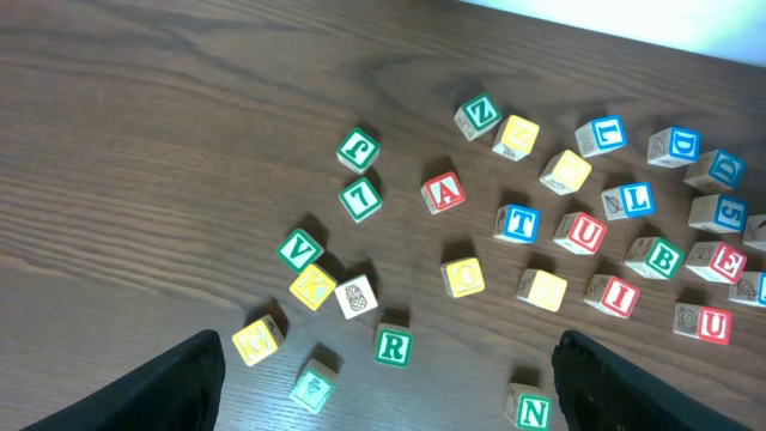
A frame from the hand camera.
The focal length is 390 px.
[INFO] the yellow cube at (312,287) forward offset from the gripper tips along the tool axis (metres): 0.209
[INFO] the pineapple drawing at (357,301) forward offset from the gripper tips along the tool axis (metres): 0.204
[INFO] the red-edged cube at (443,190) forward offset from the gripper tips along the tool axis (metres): 0.261
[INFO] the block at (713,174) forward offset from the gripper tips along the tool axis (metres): 0.284
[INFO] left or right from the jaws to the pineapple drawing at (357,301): left
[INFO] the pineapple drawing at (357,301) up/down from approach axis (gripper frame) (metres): 0.146 down
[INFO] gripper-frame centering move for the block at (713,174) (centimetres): 31.9 right / 5.6 down
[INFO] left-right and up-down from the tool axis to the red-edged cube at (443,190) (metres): 0.053 right / 0.065 down
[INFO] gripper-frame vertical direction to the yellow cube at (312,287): down
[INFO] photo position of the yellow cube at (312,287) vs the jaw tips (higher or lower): higher
